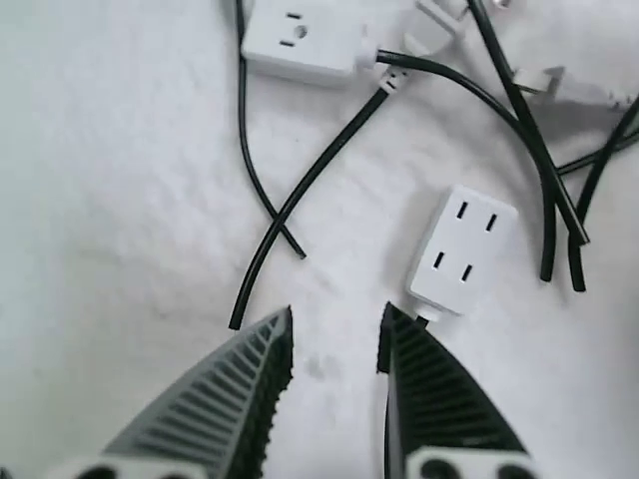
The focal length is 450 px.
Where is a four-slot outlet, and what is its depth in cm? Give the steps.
Location: (462, 248)
Edge pixels: (436, 307), (485, 196)
Apparent span = sqrt((485 - 436)^2 + (307 - 196)^2) = 121 px
True span: about 5.1 cm
Distance = focal length * true span / apparent span = 450 * 5.1 / 121 = 19.0 cm
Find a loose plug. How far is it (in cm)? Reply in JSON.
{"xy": [548, 82], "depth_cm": 18.1}
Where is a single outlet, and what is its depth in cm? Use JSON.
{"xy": [300, 37], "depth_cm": 19.0}
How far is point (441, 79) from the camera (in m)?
0.196
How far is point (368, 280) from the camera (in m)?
0.205
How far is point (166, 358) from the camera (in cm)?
22.8
